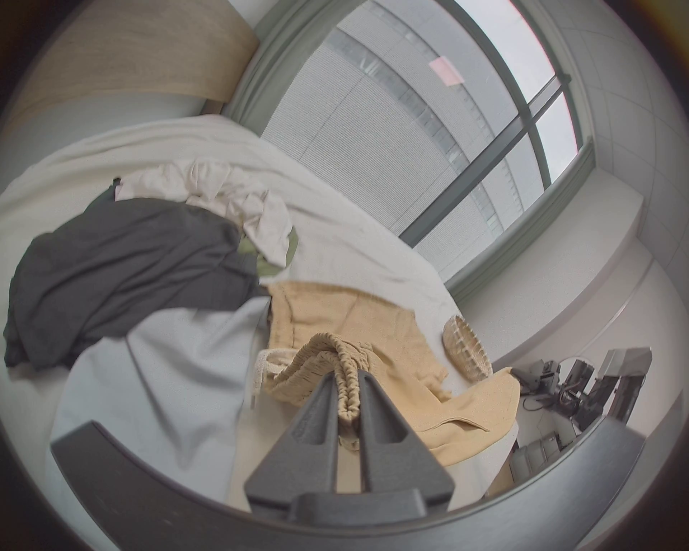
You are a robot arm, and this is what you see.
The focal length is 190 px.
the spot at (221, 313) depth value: 187 mm
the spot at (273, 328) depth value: 211 mm
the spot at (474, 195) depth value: 1282 mm
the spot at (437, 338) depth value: 582 mm
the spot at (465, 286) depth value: 1724 mm
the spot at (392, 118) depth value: 946 mm
